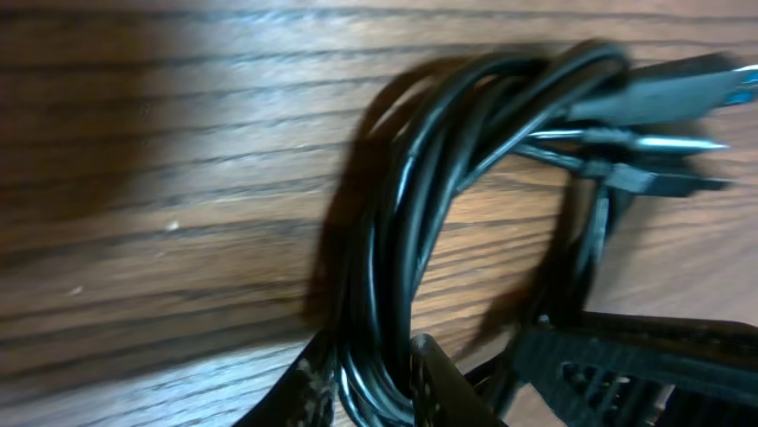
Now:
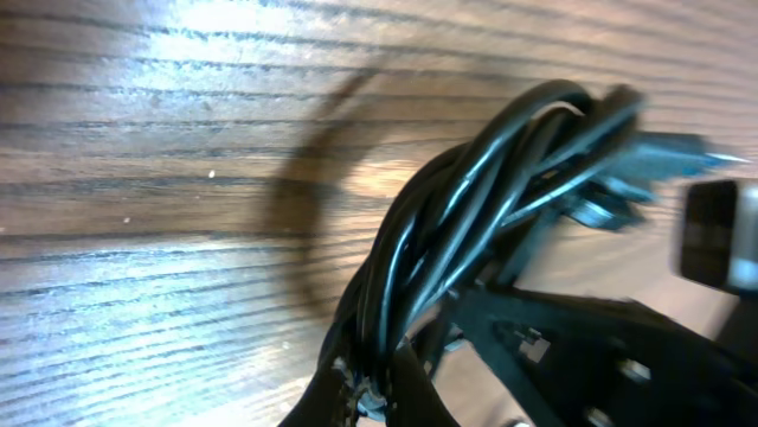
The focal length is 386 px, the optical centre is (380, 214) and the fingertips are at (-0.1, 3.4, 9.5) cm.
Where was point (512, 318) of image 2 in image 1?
[591, 362]
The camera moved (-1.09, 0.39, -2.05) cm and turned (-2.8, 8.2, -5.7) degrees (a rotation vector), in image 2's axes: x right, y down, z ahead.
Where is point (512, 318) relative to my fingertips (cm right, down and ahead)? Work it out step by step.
Same point in image 1: (591, 362)
Lens distortion: small
Corrected for the turn = (591, 362) rotated by (2.8, -8.2, 5.7) degrees = (508, 348)
Parallax in y = 348 - 318 = 30 px
Pixels from centre = 348 - 214 = 134 px
Depth = (focal length · move down - pixels from centre · move ahead) / parallax = (386 · 0.39 - 134 · (-2.05)) / 30 = (150.54 - (-274.7)) / 30 = 425.24 / 30 = 14.2 cm
Right of the camera = (x - centre x) · depth / focal length = (512 - 380) · 14.2 / 386 = 4.9 cm
Down from the camera = (y - centre y) · depth / focal length = (318 - 214) · 14.2 / 386 = 3.8 cm
Offset = (right, down, depth) - fingertips = (4.9, 3.8, 14.2) - (-0.1, 3.4, 9.5) = (5.0, 0.4, 4.7) cm
Would the fingertips close on that exact spot? no
